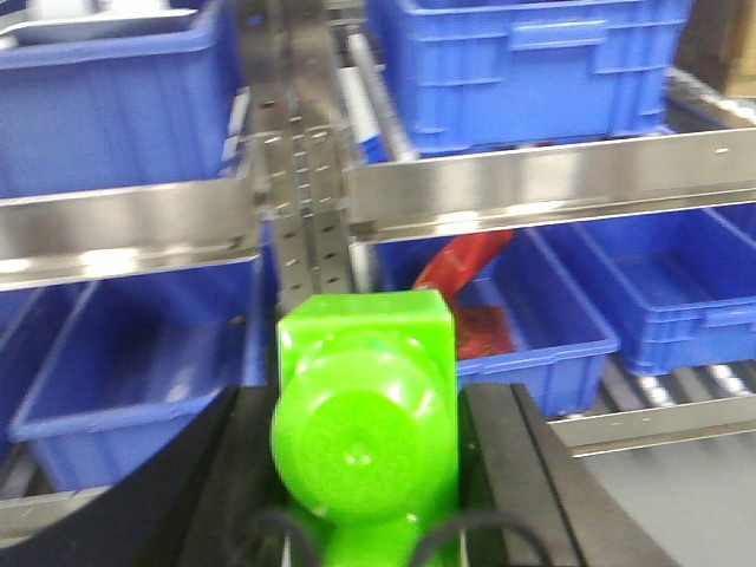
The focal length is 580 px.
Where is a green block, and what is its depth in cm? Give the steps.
Pixel: (364, 356)
Edges: (272, 428), (457, 428)
Apparent size = 457 - 272 = 185 px
Real size ≈ 3.1 cm
Depth = focal length · real size / apparent size = 580 · 3.1 / 185 = 9.7 cm
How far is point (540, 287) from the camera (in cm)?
127.2
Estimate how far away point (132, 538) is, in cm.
7.0
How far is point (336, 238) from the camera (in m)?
0.787
